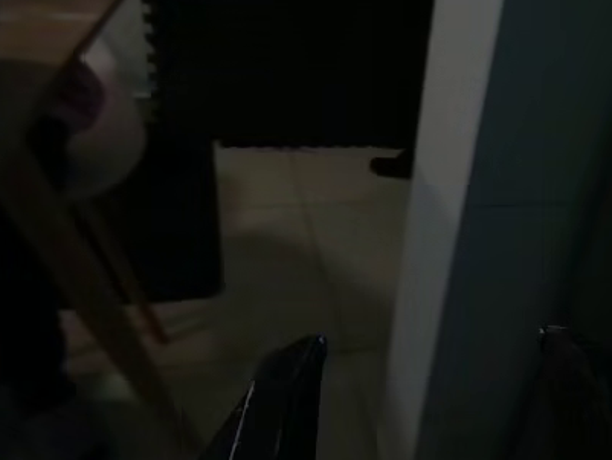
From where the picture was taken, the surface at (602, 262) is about 514 mm away.
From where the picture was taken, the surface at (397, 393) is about 779 mm away.
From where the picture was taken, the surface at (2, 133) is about 307 mm away.
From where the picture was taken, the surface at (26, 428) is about 896 mm away.
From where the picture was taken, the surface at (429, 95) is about 600 mm away.
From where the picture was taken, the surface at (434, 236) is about 608 mm away.
